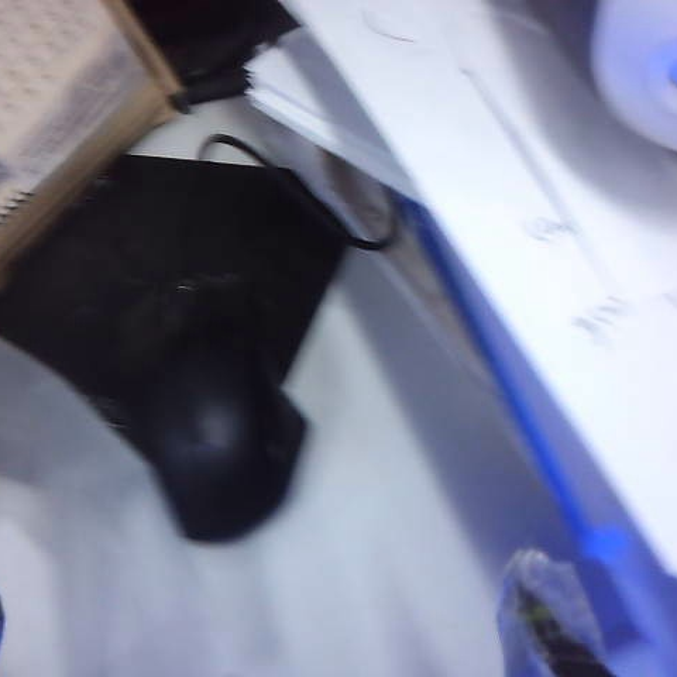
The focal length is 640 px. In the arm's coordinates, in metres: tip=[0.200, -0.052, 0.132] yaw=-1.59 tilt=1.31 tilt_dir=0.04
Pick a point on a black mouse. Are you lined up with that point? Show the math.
Black mouse: pixel (219, 439)
Where the gripper would land if lowered vertically: below the picture
Error right in the picture: about -0.041 m
Error up in the picture: about 0.084 m
Picture right, in the arm's axes = (cos(yaw), sin(yaw)) = (cos(-1.59), sin(-1.59)) = (-0.019, -1.000)
Picture up, in the arm's axes = (-sin(yaw), cos(yaw)) = (1.000, -0.019)
Move = error right * picture right + error up * picture up = -0.041 * (-0.019, -1.000) + 0.084 * (1.000, -0.019) = (0.085, 0.039) m
New position = tip + move = (0.200, -0.052) + (0.085, 0.039) = (0.285, -0.013) m
Distance to move = sqrt(0.085^2 + 0.039^2) = 0.094 m
Lined up (within 0.02 m)? 0.094 >= 0.02, so no
